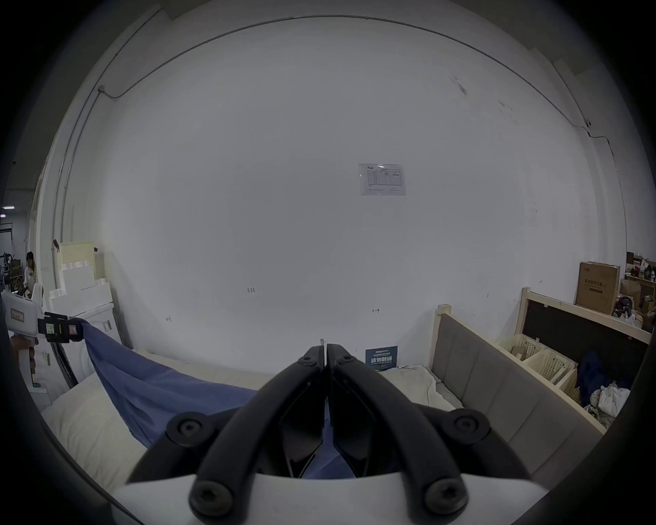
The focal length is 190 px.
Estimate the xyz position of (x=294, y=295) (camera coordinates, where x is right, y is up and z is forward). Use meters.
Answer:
(-0.166, -0.155, 0.916)

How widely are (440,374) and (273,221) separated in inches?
42.73

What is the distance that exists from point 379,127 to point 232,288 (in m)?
1.129

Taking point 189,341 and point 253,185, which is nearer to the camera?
point 253,185

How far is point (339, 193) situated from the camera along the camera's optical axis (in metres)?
0.870

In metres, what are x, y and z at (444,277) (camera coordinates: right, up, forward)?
(0.610, -0.074, 0.905)

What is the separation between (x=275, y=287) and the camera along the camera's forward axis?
2.994ft

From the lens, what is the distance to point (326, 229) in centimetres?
88.7

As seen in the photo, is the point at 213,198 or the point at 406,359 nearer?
the point at 213,198

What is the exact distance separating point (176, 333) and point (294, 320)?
0.823 metres

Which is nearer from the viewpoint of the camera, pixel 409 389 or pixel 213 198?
pixel 409 389

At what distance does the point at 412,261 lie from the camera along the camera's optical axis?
90.0 cm

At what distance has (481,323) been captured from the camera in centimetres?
93.2

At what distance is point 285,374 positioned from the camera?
0.242ft

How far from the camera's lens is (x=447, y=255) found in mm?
894

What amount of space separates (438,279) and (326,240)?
2.010 ft

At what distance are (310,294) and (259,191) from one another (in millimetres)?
559

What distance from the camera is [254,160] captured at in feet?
2.784

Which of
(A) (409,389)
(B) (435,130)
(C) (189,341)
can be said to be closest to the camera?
(A) (409,389)

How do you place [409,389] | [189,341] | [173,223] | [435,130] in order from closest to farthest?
[409,389]
[435,130]
[173,223]
[189,341]

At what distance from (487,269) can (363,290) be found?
0.778 m

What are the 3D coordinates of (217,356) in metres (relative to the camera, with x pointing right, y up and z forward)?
(-0.659, -0.557, 0.947)

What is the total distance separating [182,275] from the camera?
35.71 inches
